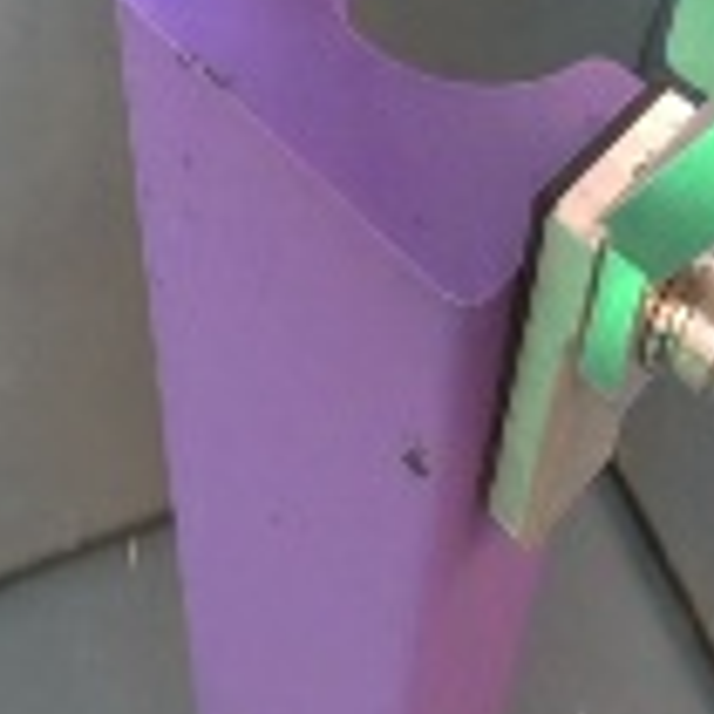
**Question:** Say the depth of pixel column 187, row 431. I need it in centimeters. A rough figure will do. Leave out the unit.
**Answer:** 19

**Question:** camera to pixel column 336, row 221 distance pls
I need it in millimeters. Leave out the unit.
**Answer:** 129

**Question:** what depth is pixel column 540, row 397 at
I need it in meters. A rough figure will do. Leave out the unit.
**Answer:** 0.13

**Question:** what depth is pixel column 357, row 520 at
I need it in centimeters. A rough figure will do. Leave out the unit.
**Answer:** 15

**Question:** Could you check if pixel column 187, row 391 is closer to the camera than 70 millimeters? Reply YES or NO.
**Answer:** NO

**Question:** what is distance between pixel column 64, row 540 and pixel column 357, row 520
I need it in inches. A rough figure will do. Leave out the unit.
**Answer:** 9

